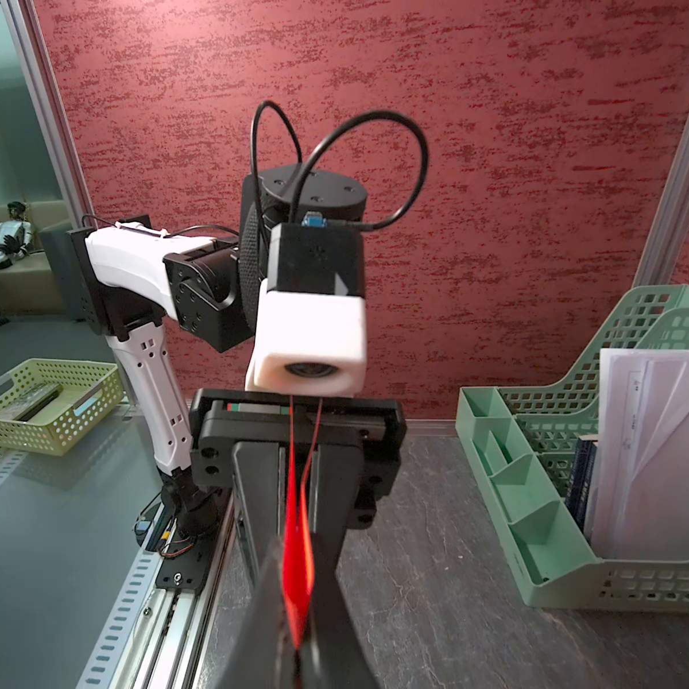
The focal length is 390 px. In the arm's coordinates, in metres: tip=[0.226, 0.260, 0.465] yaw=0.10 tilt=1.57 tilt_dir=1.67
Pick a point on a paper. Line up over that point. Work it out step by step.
Paper: at (298, 553)
Spot straight below the gripper: below the picture
Gap right in the picture ≈ 0.001 m
Gap up in the picture ≈ -0.009 m (as if seen from straight overhead; perspective puts the point's pixel above the landing spot)
Picture right, in the arm's axes = (cos(yaw), sin(yaw)) = (cos(0.10), sin(0.10)) = (0.995, 0.100)
Picture up, in the arm's axes = (-sin(yaw), cos(yaw)) = (-0.100, 0.995)
Move = gap right · picture right + gap up · picture up = 0.001 · (0.995, 0.100) + (-0.009) · (-0.100, 0.995) = (0.002, -0.009) m
Target = tip + move = (0.226, 0.260) + (0.002, -0.009) = (0.228, 0.251) m
Distance to move = √(0.002² + (-0.009)²) = 0.009 m
Lined up before the move (within 0.02 m)? 0.009 < 0.02, so yes
